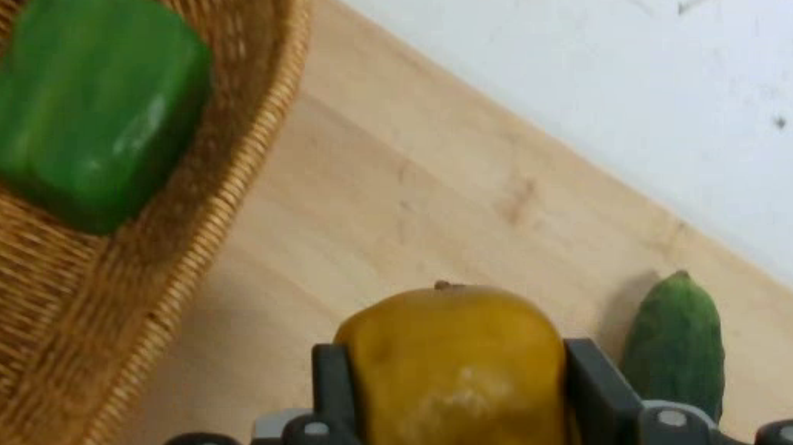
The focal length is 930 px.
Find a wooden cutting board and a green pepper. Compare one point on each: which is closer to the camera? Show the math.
Wooden cutting board: at (402, 184), depth ≈ 38.7 cm
Green pepper: at (86, 116), depth ≈ 30.4 cm
Comparison: 30.4 < 38.7
Closer to the camera: green pepper
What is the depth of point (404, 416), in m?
0.170
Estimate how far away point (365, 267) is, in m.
0.376
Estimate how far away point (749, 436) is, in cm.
38.2
